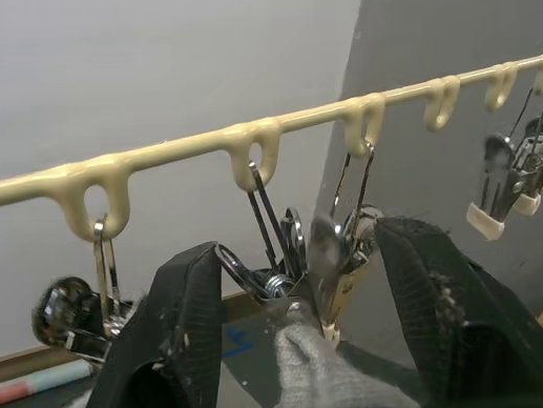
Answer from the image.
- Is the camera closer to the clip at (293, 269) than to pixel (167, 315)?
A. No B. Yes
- A.
